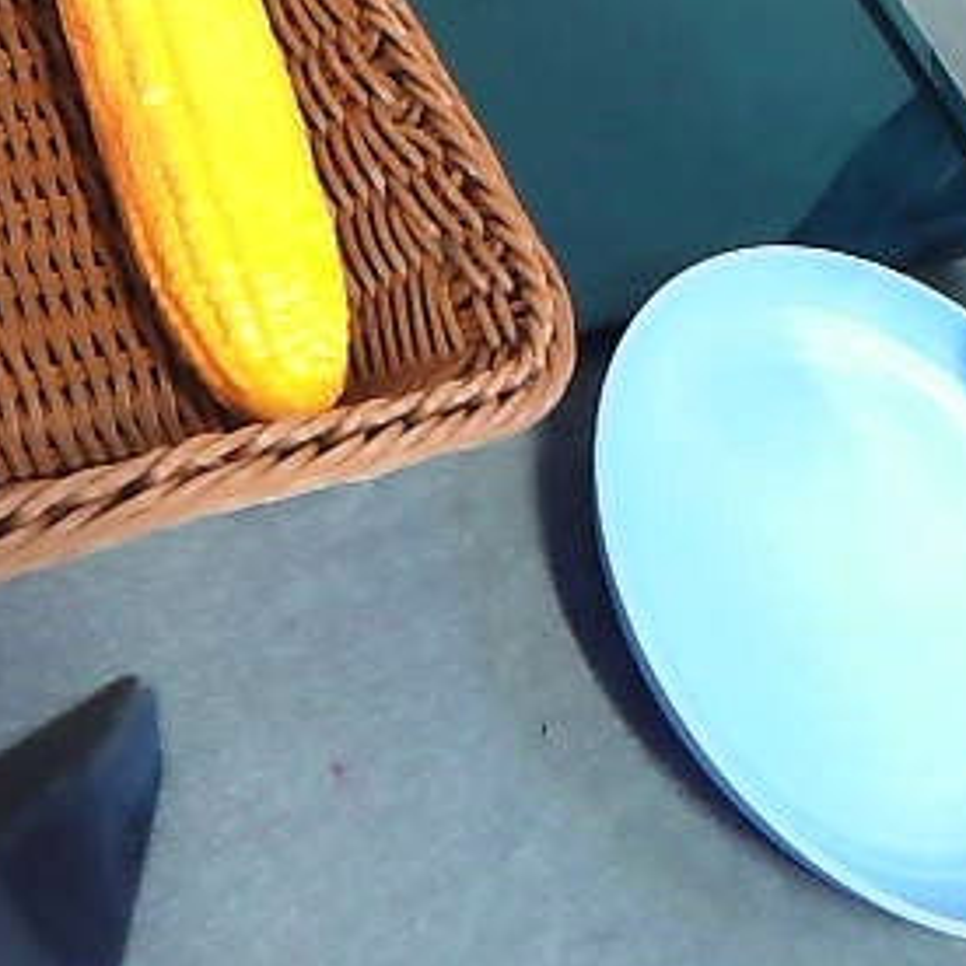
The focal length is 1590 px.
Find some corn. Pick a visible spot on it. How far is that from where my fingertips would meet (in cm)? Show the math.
Where the fingertips would meet: at (609, 712), depth ~ 12.3 cm
Corn: at (187, 82), depth ~ 35.0 cm
Ahead = object depth - fingertip depth = 35.0 - 12.3 = 22.7 cm
Right of the fingertips ~ -9.1 cm
Down from the fingertips ~ -8.4 cm
Total distance = sqrt(ahead**2 + right**2 + down**2) = sqrt(22.7**2 + (-9.1)**2 + (-8.4)**2) = 25.9 cm
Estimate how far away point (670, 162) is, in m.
0.504
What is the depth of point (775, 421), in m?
0.465
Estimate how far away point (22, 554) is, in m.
0.271
